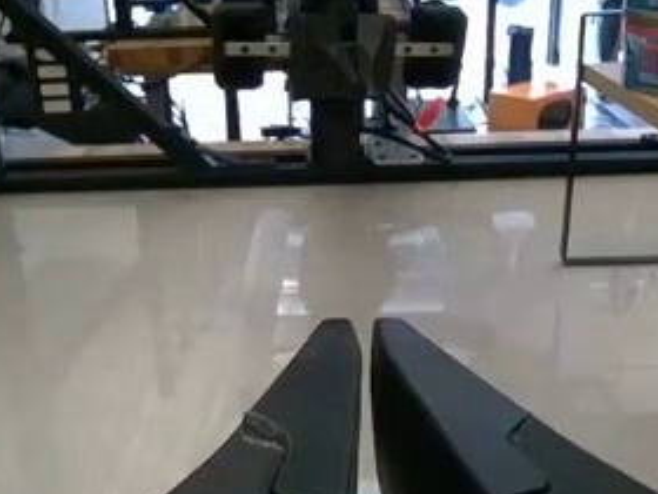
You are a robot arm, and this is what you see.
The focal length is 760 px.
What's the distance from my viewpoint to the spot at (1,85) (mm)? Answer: About 812 millimetres.
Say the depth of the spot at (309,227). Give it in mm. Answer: About 649 millimetres.
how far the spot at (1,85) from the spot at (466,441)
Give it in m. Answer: About 0.848 metres.
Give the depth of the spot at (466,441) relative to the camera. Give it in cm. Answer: About 7.1 centimetres.
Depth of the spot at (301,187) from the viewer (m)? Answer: About 0.756 metres.
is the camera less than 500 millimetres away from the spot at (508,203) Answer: Nope.
